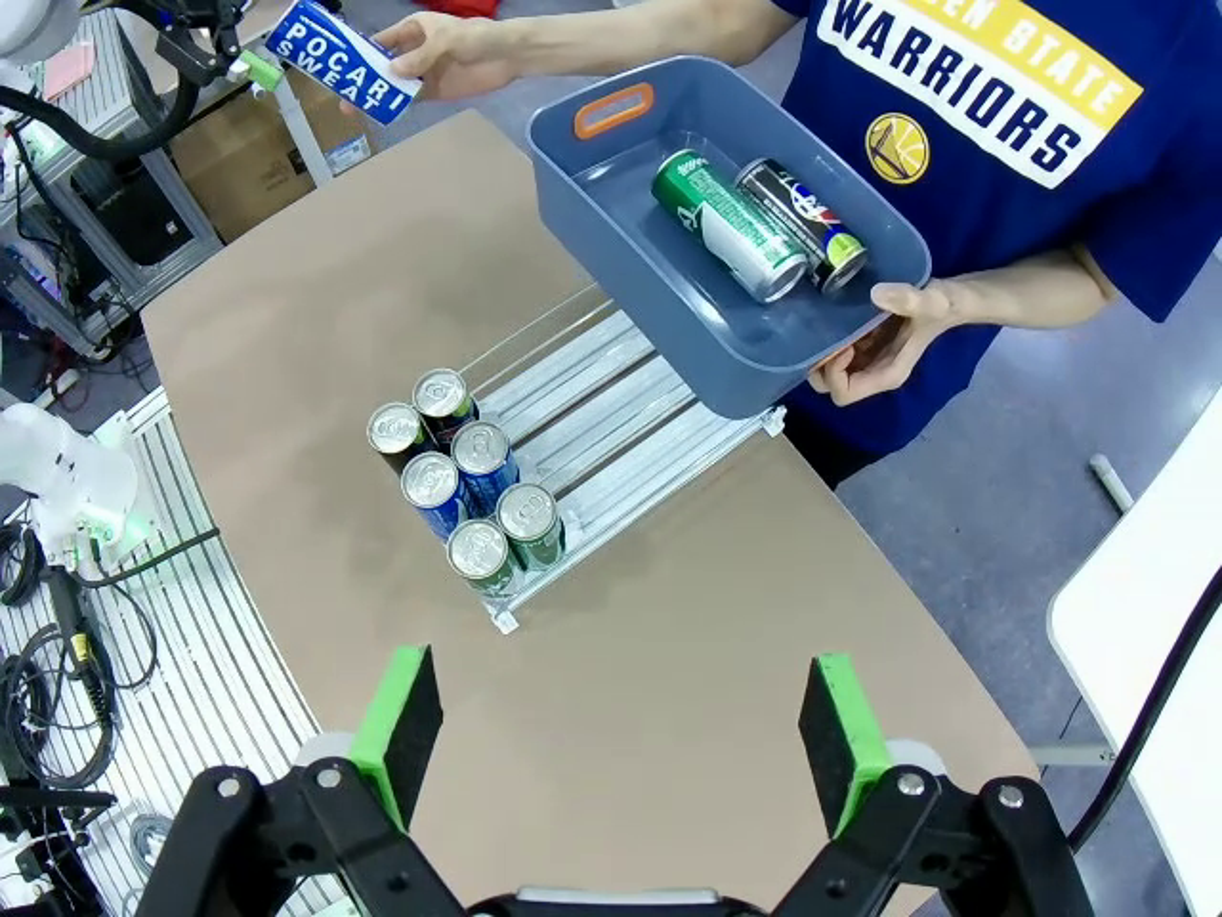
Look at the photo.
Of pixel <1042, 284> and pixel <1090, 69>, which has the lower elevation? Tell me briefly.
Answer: It's pixel <1042, 284>.
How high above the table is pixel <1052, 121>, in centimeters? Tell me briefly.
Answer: Its height is 41.8 cm.
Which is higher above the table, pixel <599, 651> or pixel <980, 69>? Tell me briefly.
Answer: It's pixel <980, 69>.
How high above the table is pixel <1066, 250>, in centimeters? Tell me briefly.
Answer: Its height is 29.9 cm.
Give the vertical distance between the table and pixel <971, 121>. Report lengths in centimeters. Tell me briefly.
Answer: It's 37.7 cm up.
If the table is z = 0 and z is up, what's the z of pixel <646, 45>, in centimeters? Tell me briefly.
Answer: It's 30.4 cm up.
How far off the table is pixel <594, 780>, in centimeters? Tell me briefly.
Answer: It's 0.0 cm up.
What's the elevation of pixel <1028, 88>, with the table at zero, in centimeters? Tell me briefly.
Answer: It's 43.0 cm up.
